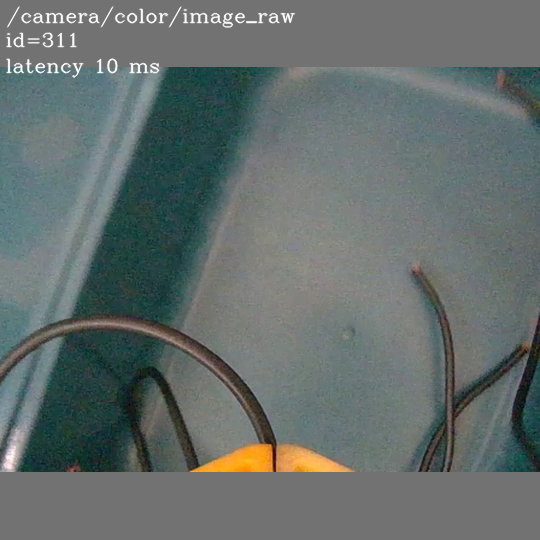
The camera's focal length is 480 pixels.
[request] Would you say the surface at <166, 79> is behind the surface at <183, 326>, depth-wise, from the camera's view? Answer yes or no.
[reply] no
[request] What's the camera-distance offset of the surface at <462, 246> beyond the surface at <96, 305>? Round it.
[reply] 4 cm.
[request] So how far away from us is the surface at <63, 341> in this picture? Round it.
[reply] Close to 13 cm.
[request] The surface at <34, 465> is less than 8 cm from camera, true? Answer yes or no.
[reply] no
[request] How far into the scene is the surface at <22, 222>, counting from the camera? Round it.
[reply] Roughly 21 cm.
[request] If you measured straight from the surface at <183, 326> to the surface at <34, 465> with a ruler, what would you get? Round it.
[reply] Roughly 7 cm.
